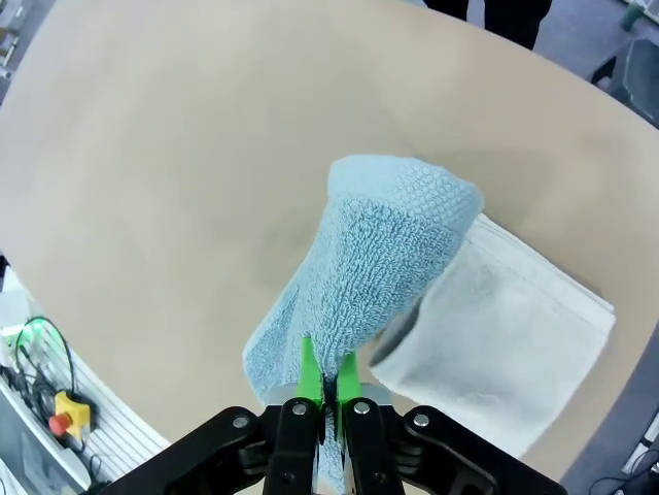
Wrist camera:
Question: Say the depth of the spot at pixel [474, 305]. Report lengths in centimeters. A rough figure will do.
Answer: 32cm.

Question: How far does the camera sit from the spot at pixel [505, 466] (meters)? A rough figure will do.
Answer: 0.07m.

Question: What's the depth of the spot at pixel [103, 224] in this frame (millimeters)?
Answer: 435mm.

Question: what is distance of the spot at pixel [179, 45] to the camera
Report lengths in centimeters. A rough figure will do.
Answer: 41cm.

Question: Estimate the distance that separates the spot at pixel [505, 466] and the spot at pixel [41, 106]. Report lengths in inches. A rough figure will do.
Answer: 31in.

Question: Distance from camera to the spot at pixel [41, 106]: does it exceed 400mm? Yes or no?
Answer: Yes.

